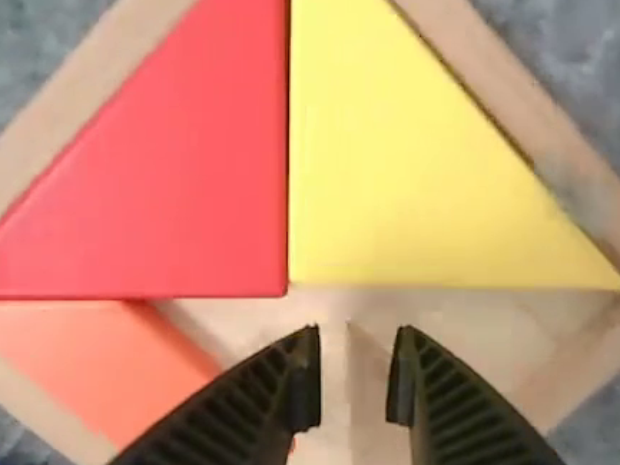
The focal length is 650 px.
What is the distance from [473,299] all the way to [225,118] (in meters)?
0.07

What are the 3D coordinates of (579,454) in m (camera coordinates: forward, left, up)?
(0.151, -0.064, -0.053)

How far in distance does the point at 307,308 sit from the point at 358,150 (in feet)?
0.12

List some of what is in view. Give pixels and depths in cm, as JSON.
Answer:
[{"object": "red triangle", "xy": [166, 158], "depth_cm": 13.0}, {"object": "tray", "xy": [509, 100], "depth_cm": 12.6}, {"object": "yellow triangle", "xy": [408, 158], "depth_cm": 12.9}]

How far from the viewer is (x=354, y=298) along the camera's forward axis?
0.14m

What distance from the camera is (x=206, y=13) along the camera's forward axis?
12.4cm

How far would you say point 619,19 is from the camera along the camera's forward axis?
5.07 inches

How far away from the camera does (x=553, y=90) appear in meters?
0.13

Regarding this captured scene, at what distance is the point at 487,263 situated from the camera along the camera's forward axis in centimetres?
13.3

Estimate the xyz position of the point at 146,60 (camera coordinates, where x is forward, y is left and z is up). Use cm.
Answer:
(12.7, 3.1, 3.3)

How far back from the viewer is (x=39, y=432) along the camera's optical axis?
0.15 meters

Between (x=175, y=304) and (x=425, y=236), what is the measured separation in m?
0.06

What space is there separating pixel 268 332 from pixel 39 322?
0.156 feet

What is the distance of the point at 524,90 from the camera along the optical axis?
12.6cm

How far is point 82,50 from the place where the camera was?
5.05 inches
